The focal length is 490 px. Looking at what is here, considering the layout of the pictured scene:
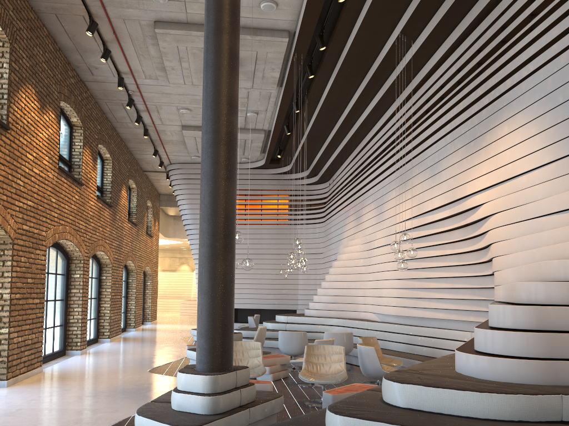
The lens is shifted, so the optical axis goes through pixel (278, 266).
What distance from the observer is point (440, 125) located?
766 cm

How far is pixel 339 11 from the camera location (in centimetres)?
797

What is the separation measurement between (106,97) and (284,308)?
9028 millimetres

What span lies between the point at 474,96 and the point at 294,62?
13.3ft

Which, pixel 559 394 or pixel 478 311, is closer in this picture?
pixel 559 394

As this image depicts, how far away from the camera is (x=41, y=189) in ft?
28.4

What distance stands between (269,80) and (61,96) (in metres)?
4.17

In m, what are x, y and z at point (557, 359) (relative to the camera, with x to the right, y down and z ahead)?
(1.94, 0.65, 3.40)

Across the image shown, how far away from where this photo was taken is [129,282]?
59.0 ft

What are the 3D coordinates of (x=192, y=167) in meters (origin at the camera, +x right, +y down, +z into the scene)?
(-3.12, -3.58, 17.73)

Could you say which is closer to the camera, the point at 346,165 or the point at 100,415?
the point at 100,415

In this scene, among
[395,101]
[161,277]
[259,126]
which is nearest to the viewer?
[395,101]

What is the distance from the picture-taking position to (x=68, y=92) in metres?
9.94

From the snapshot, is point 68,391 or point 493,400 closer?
point 493,400

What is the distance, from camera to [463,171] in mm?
6878

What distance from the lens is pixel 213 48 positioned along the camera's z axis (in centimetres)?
498

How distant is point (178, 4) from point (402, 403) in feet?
24.2

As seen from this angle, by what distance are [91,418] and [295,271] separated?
39.8 feet

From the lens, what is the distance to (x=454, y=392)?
3102 millimetres

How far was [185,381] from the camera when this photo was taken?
4692 mm

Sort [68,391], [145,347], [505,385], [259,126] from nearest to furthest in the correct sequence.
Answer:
[505,385] → [68,391] → [145,347] → [259,126]

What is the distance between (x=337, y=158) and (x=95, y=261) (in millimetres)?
7423

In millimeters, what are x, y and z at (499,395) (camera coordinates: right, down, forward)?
(1352, 792, 2996)
